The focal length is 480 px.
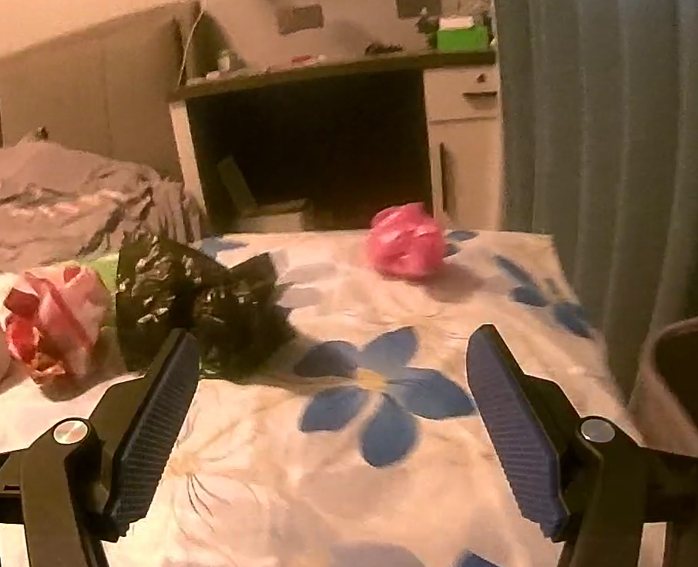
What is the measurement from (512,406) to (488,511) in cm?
11.9

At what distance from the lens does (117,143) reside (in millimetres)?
1453

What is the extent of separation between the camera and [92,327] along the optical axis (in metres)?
0.270

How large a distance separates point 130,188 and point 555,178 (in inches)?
44.27

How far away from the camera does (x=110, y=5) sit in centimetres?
146.0

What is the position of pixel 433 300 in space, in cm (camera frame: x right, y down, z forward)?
(5.8, 1.2, 32.5)

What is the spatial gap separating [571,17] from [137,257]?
0.789 m

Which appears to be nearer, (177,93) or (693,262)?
(693,262)

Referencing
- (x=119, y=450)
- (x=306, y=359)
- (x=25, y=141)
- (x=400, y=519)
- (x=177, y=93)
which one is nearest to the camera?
(x=119, y=450)

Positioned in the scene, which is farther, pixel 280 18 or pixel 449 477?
pixel 280 18

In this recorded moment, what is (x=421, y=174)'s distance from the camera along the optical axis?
1337 mm

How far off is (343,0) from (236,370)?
166.2 centimetres

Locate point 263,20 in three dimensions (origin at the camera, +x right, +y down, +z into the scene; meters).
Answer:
(-0.314, -0.969, 1.552)

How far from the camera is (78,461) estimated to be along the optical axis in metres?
0.067

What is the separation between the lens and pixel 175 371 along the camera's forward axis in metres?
0.098

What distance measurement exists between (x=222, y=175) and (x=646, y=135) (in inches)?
48.67

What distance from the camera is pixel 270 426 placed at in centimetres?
22.4

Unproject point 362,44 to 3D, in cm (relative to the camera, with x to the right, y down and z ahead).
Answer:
(5.6, -88.3, 160.8)

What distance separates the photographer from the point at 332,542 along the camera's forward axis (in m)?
0.168

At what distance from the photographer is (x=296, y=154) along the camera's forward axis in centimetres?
156.3

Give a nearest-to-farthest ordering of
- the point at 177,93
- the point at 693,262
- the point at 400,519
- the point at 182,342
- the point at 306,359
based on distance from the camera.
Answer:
the point at 182,342, the point at 400,519, the point at 306,359, the point at 693,262, the point at 177,93

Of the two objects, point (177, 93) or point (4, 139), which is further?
point (4, 139)

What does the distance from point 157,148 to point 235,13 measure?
23.66 inches
